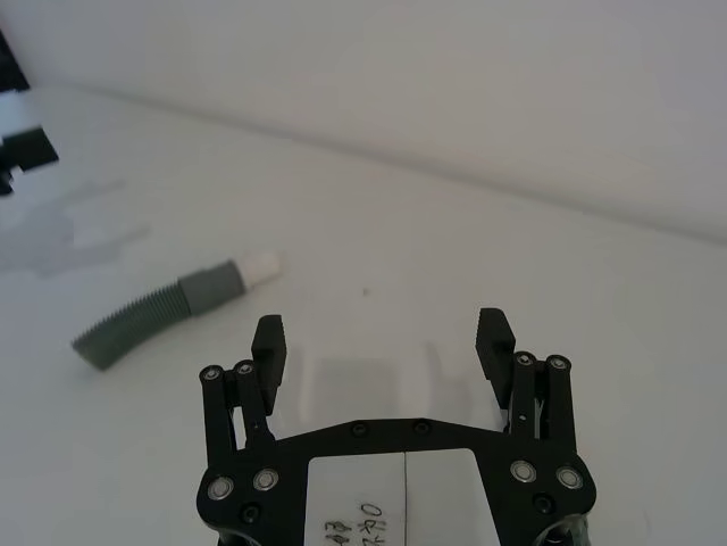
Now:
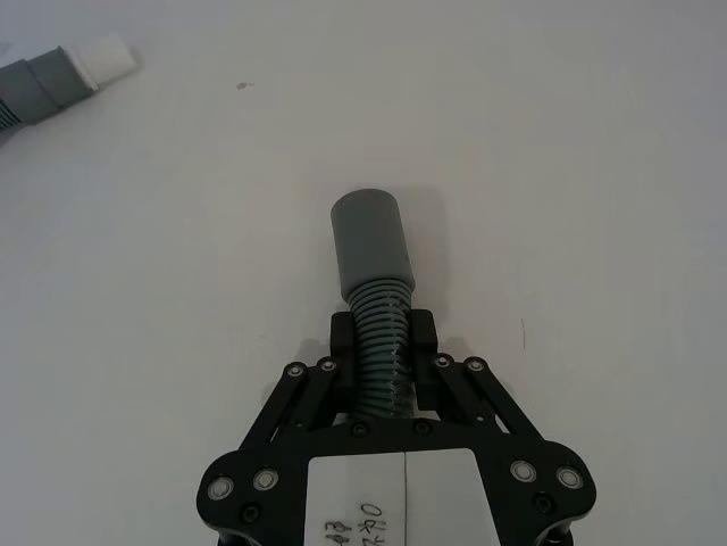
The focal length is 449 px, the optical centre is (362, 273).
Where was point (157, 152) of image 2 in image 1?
[303, 346]
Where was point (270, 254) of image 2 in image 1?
hidden
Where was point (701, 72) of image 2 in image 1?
out of view
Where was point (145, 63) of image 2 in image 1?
[287, 269]
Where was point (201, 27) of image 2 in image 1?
[331, 244]
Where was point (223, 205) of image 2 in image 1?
[367, 395]
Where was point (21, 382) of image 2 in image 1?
out of view
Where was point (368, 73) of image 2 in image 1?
[475, 290]
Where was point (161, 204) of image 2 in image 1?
[311, 391]
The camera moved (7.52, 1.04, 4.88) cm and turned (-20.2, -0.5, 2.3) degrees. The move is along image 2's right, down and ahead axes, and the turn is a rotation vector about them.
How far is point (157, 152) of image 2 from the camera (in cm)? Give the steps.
Match in image 1: (303, 346)
Lens distortion: small
Corrected for the turn = (303, 346) rotated by (20.2, 0.5, -2.3) degrees = (307, 188)
Shift in x = 307 - 157 = 150 px
Pixels from centre = 307 - 362 = -55 px
Depth = (focal length * move right - pixels from centre * move ahead) / shift = (449 * 7.52 - (-55) * 4.88) / 150 = (3376.48 - (-268.4)) / 150 = 3644.88 / 150 = 24.3 cm
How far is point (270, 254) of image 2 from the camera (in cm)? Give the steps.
Match in image 1: hidden, so can't triangulate
Estimated depth ≈ 20.7 cm
